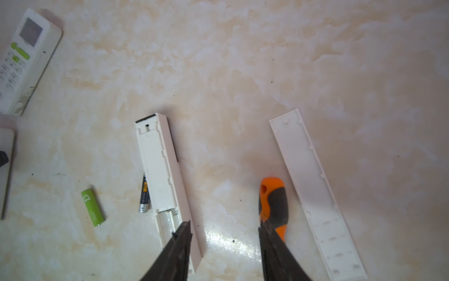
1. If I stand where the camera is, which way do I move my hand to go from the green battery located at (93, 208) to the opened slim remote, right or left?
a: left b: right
b
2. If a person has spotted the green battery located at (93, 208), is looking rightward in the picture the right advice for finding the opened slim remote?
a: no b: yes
b
